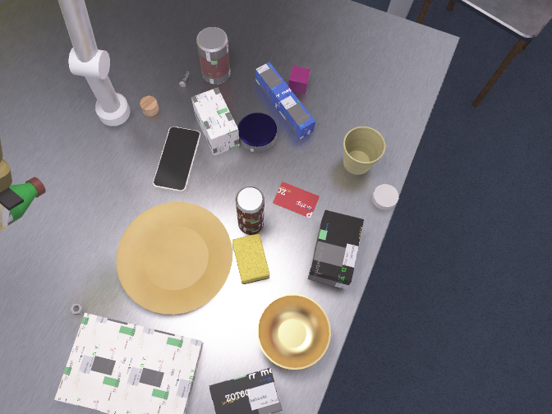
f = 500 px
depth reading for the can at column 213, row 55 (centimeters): 105.1
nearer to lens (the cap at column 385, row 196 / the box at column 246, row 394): box
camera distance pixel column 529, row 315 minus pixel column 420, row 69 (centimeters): 71.7
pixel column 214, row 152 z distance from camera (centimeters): 107.0
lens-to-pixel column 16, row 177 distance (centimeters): 104.9
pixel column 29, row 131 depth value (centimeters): 109.1
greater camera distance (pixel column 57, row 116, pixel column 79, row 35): pixel column 57, row 116
